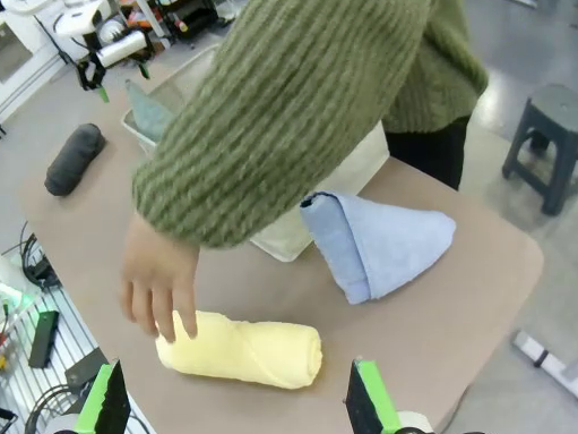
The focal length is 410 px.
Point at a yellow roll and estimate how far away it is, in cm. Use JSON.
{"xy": [268, 352], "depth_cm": 50.0}
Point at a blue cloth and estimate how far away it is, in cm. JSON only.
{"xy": [377, 245], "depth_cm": 48.3}
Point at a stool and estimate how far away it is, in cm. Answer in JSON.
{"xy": [555, 115], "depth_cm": 107.4}
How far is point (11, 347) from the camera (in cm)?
99.2
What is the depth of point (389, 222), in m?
0.481
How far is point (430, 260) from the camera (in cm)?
52.8
